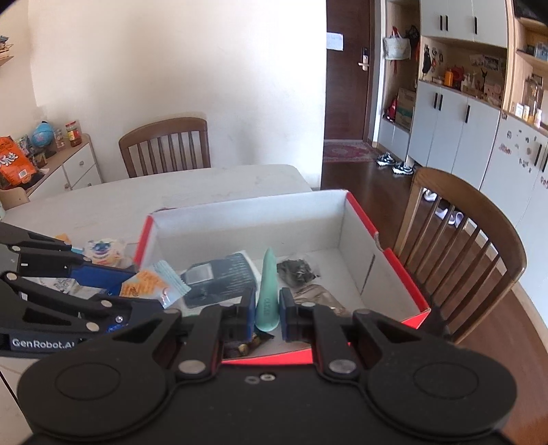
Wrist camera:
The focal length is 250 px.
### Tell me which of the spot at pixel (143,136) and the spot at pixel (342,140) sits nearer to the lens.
The spot at pixel (143,136).

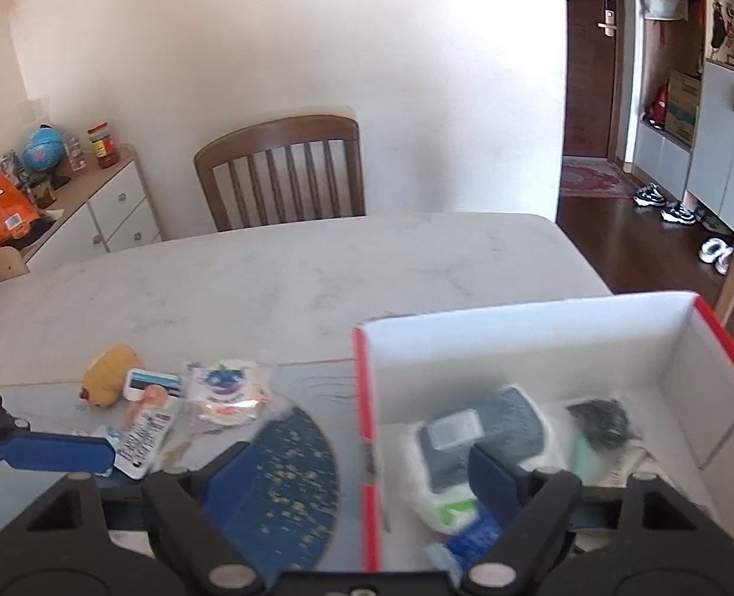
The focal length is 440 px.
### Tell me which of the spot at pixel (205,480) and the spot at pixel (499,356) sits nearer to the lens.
The spot at pixel (205,480).

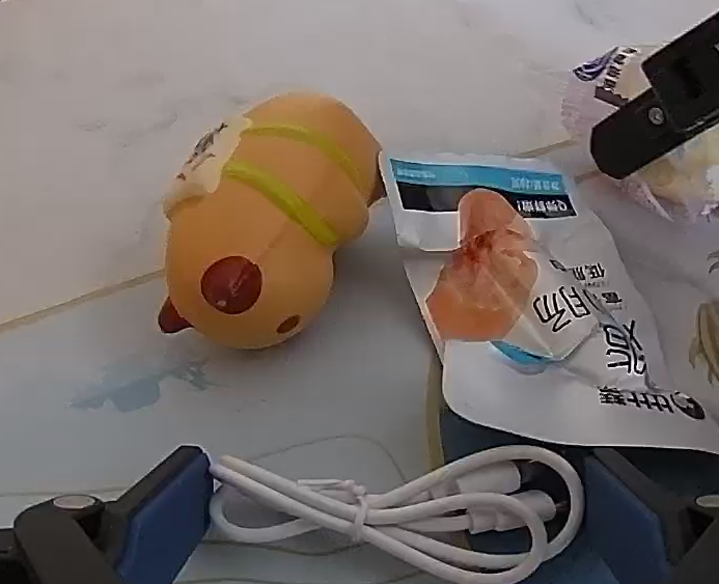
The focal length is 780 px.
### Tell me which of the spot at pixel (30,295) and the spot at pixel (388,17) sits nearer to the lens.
The spot at pixel (30,295).

